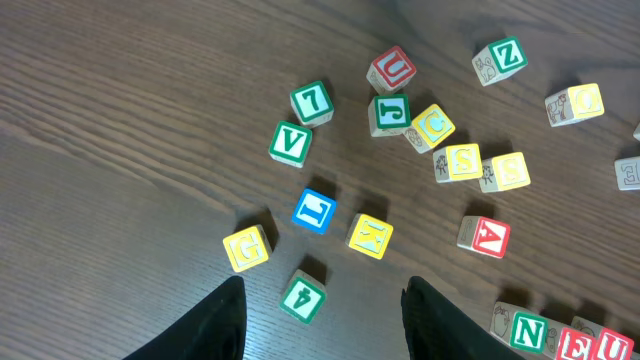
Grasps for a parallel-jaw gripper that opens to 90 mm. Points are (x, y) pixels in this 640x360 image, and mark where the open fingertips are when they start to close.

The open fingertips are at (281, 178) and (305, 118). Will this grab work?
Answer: No

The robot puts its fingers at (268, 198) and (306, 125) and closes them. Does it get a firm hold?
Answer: No

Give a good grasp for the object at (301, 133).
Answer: [[265, 138], [319, 157]]

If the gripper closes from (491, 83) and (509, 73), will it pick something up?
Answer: No

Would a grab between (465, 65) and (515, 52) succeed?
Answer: Yes

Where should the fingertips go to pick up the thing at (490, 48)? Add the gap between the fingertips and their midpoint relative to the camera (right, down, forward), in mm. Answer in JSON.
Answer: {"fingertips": [[454, 65], [521, 42]], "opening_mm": 74, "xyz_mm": [163, -125, 317]}

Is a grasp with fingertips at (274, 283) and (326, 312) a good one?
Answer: Yes

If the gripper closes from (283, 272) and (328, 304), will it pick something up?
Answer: Yes

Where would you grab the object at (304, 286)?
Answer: [[277, 276], [328, 308]]

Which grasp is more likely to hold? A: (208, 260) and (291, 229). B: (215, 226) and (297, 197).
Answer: A

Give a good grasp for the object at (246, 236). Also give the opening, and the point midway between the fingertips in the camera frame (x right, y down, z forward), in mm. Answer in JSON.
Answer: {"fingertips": [[223, 257], [279, 234]], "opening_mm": 53, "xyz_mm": [-63, 58, 289]}

